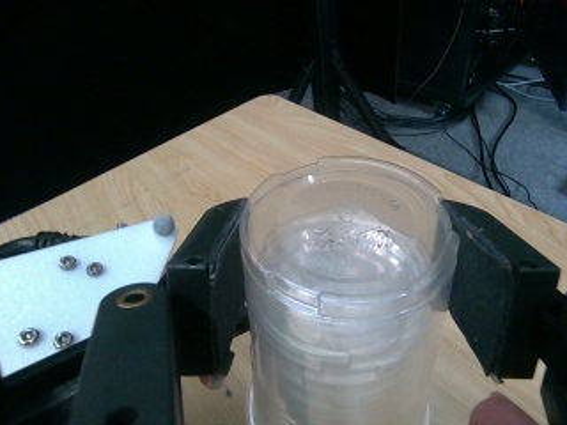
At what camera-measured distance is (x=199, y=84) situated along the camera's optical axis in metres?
1.281

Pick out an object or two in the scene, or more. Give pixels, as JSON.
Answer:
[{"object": "outermost cup", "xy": [346, 266]}]

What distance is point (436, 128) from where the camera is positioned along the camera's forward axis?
1532mm

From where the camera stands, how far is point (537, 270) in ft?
0.211

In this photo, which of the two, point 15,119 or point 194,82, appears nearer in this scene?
point 15,119

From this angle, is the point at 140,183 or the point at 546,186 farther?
the point at 546,186

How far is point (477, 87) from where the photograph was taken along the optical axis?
1501mm

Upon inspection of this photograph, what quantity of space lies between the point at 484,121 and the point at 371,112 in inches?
18.95

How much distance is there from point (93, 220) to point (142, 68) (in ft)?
2.829

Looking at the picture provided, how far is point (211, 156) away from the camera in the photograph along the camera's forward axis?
0.489 m

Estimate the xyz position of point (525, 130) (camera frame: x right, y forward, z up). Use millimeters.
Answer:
(939, 1437, 320)

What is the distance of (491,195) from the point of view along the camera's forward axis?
0.371 meters

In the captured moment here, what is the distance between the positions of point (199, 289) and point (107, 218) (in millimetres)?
398

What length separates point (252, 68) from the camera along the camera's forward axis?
1.372 m

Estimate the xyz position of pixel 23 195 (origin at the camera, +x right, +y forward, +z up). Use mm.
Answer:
(-753, 1156, 49)

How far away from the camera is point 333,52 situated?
138.2cm

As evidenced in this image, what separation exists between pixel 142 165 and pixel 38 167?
32.40 inches

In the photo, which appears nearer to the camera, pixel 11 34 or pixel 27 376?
pixel 27 376
